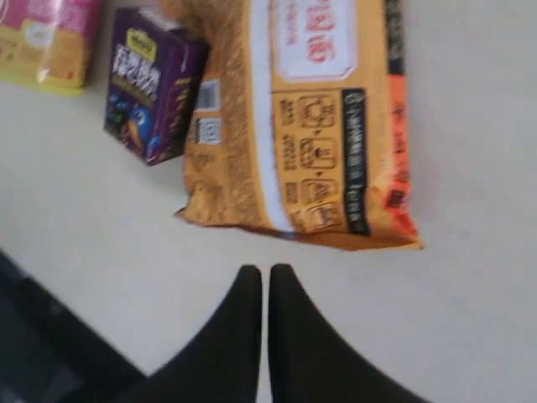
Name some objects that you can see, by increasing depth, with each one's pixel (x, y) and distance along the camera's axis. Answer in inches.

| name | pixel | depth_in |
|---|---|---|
| orange plastic package | [299, 131] | 8.1 |
| purple juice box | [157, 67] | 9.4 |
| orange plastic package | [45, 44] | 11.0 |

